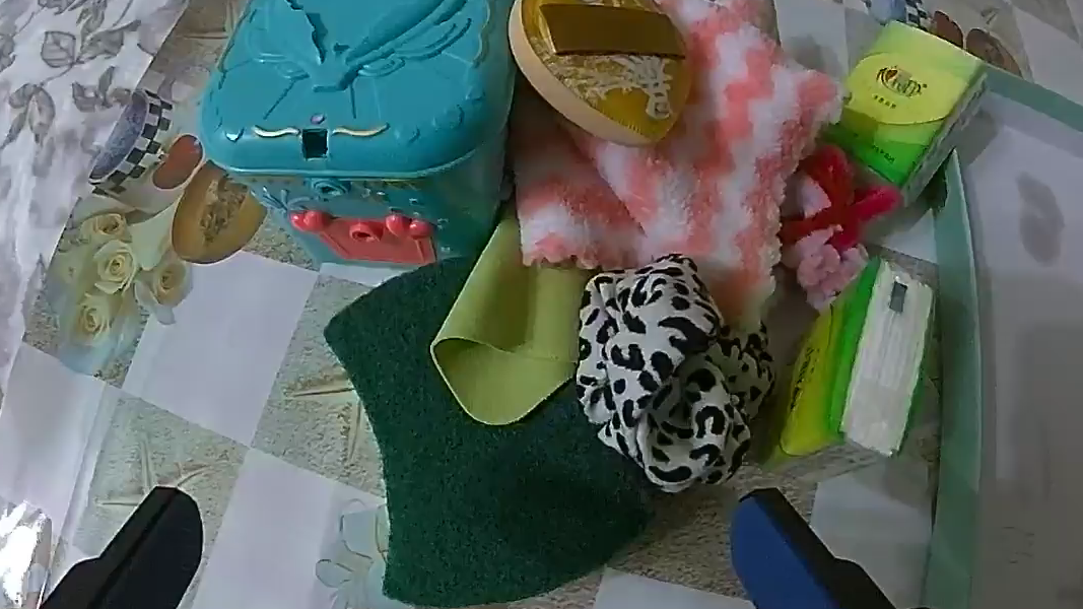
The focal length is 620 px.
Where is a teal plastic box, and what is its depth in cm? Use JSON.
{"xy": [355, 95], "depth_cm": 12.5}
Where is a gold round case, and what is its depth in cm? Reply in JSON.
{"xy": [599, 55], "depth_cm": 11.9}
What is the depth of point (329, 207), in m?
0.15
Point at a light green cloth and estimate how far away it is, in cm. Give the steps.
Location: (497, 354)
Endpoints: (468, 415), (553, 267)
Apparent span = √((553 − 468)² + (415 − 267)²) = 171 px
Physical span ≈ 4.1 cm
Depth = focal length × physical span / apparent span = 620 × 4.1 / 171 = 14.9 cm
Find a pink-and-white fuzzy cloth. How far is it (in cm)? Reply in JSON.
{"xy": [700, 146], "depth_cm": 13.6}
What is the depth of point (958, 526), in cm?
11.9
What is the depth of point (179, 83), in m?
0.23
